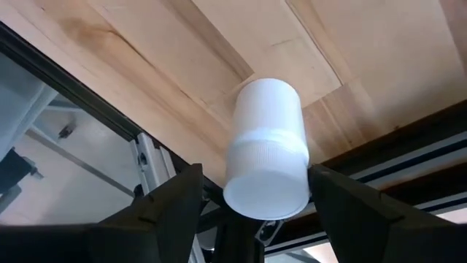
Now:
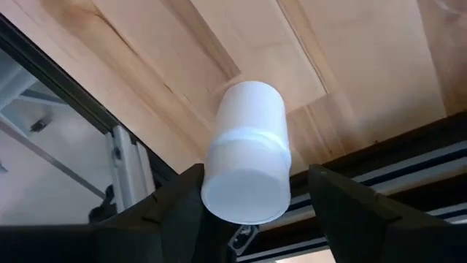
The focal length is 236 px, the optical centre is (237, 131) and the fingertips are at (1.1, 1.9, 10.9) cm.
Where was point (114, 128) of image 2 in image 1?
[137, 136]
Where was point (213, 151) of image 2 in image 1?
[232, 153]
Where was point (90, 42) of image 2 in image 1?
[109, 59]
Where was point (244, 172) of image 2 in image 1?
[262, 172]
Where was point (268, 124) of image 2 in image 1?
[283, 123]
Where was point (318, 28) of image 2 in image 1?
[329, 22]
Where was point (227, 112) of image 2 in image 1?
[242, 113]
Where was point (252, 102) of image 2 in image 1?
[267, 102]
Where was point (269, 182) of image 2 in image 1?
[286, 180]
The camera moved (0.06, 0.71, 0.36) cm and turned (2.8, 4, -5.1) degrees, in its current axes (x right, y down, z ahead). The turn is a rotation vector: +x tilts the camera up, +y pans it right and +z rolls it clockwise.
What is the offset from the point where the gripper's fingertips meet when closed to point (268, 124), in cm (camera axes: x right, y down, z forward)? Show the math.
Same point in image 1: (283, 123)
Lens distortion: small
With the camera's turn undone = (283, 123) rotated by (-2.8, -4, 5.1) degrees = (266, 138)
Disparity in y = 138 - 124 = 14 px
Pixels from centre = 138 - 131 = 7 px
Depth = (focal length * move down - pixels from centre * move ahead) / disparity = (236 * 0.71 - 7 * 0.36) / 14 = (167.56 - 2.52) / 14 = 165.04 / 14 = 11.8 cm
Right of the camera = (x - centre x) * depth / focal length = (268 - 237) * 11.8 / 236 = 1.6 cm
Down from the camera = (y - centre y) * depth / focal length = (124 - 131) * 11.8 / 236 = -0.4 cm
From the fingertips = (right, down, depth) - fingertips = (1.6, -0.4, 11.8) - (1.1, 1.9, 10.9) = (0.5, -2.3, 0.9) cm
Would closing now pinch that exact spot? no
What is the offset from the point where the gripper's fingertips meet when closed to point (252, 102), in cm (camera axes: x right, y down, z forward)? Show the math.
Same point in image 1: (267, 102)
Lens distortion: small
With the camera's turn undone = (267, 102) rotated by (-2.8, -4, 5.1) degrees = (252, 116)
Disparity in y = 116 - 102 = 14 px
Pixels from centre = 116 - 131 = -15 px
Depth = (focal length * move down - pixels from centre * move ahead) / disparity = (236 * 0.71 - (-15) * 0.36) / 14 = (167.56 - (-5.4)) / 14 = 172.96 / 14 = 12.4 cm
Right of the camera = (x - centre x) * depth / focal length = (252 - 237) * 12.4 / 236 = 0.8 cm
Down from the camera = (y - centre y) * depth / focal length = (102 - 131) * 12.4 / 236 = -1.5 cm
From the fingertips = (right, down, depth) - fingertips = (0.8, -1.5, 12.4) - (1.1, 1.9, 10.9) = (-0.3, -3.4, 1.5) cm
Would closing now pinch that exact spot? no
